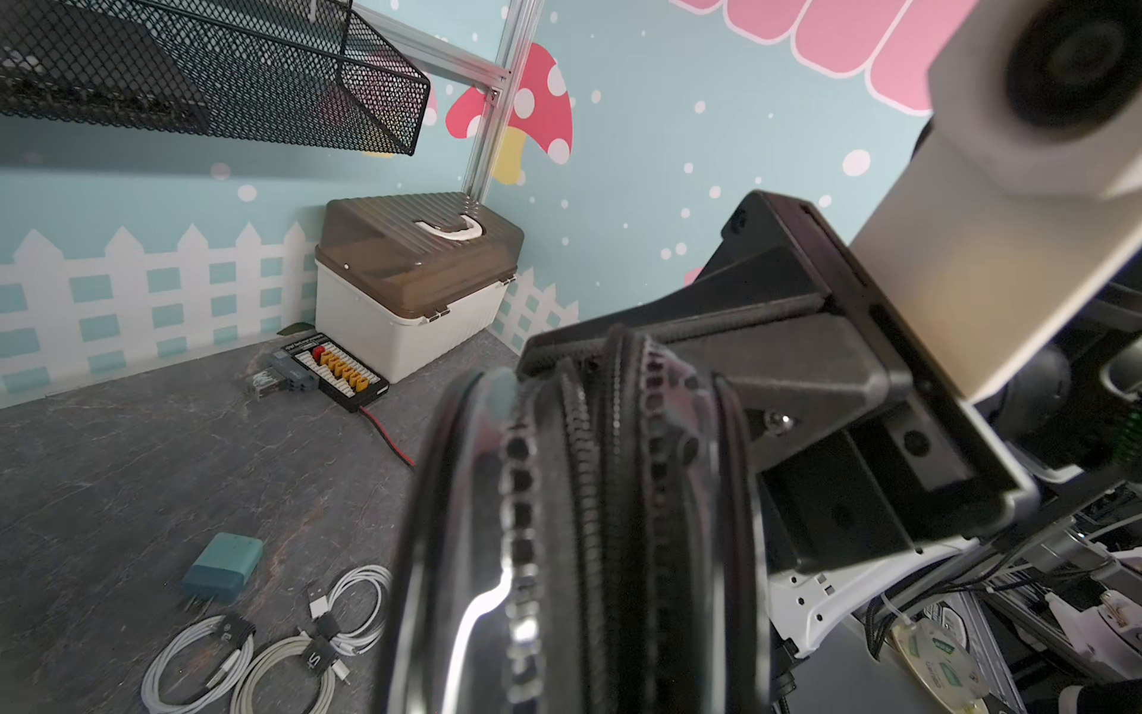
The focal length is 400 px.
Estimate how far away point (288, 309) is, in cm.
65.5
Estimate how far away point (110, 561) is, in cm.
35.2
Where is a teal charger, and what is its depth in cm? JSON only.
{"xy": [216, 578], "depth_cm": 35.2}
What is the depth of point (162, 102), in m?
0.287
